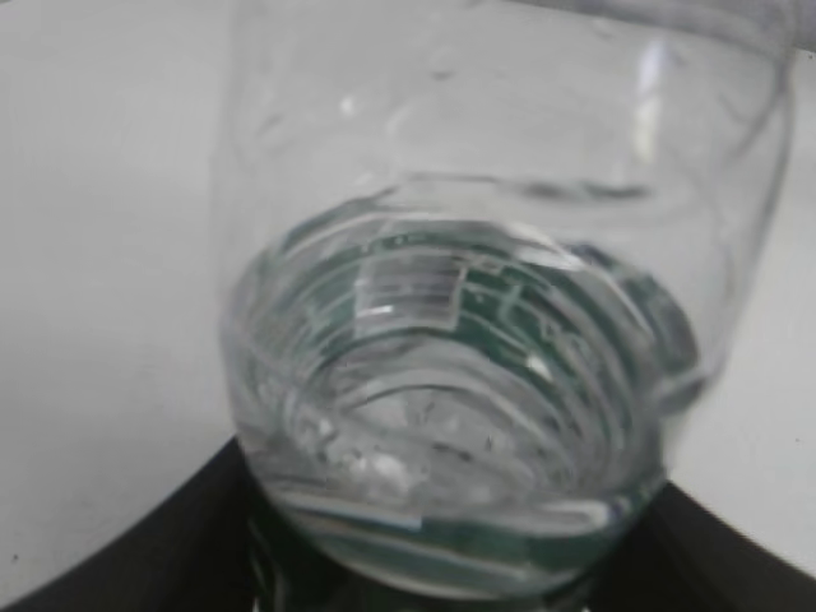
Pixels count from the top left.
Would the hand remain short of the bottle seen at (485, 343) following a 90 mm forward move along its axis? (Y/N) N
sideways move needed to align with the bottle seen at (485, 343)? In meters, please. About 0.020 m right.
